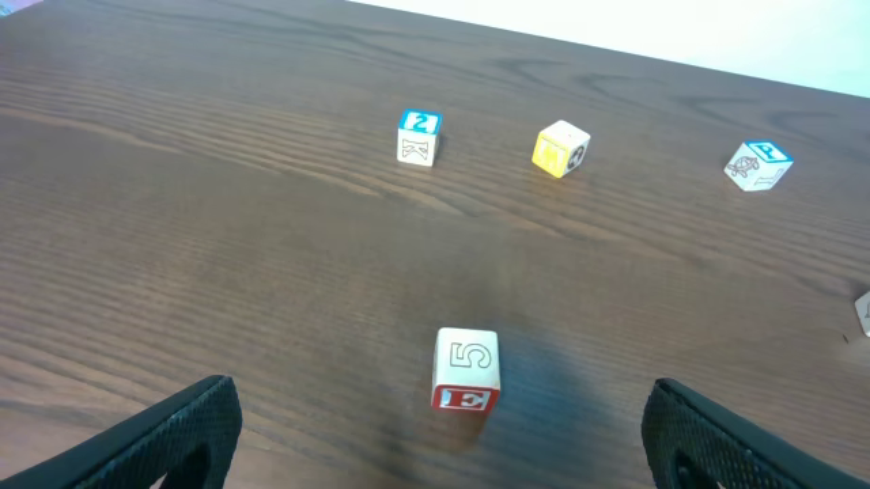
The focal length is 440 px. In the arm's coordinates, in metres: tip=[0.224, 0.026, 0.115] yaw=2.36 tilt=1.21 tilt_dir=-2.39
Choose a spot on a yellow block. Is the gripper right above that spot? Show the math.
Yellow block: pixel (551, 155)
Where the gripper would land: below the image
Gap right in the image: about 0.099 m
Gap up in the image: about 0.252 m
Image right, in the arm's axes = (cos(yaw), sin(yaw)) = (cos(2.36), sin(2.36)) = (-0.710, 0.704)
Image up, in the arm's axes = (-sin(yaw), cos(yaw)) = (-0.704, -0.710)
Move = gap right * image right + gap up * image up = 0.099 * (-0.710, 0.704) + 0.252 * (-0.704, -0.710) = (-0.248, -0.109) m
Goal = tip + move = (0.224, 0.026) + (-0.248, -0.109) = (-0.024, -0.083) m
Length of the move = sqrt((-0.248)^2 + (-0.109)^2) = 0.271 m
Lined up (within 0.02 m)? 0.271 >= 0.02, so no
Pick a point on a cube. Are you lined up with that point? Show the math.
Cube: pixel (759, 163)
Where the gripper would land: below the image
Gap right in the image: about 0.269 m
Gap up in the image: about 0.251 m
Image right, in the arm's axes = (cos(yaw), sin(yaw)) = (cos(2.36), sin(2.36)) = (-0.710, 0.704)
Image up, in the arm's axes = (-sin(yaw), cos(yaw)) = (-0.704, -0.710)
Move = gap right * image right + gap up * image up = 0.269 * (-0.710, 0.704) + 0.251 * (-0.704, -0.710) = (-0.368, 0.011) m
Goal = tip + move = (0.224, 0.026) + (-0.368, 0.011) = (-0.144, 0.037) m
Length of the move = sqrt((-0.368)^2 + 0.011^2) = 0.368 m
Lined up (within 0.02 m)? 0.368 >= 0.02, so no
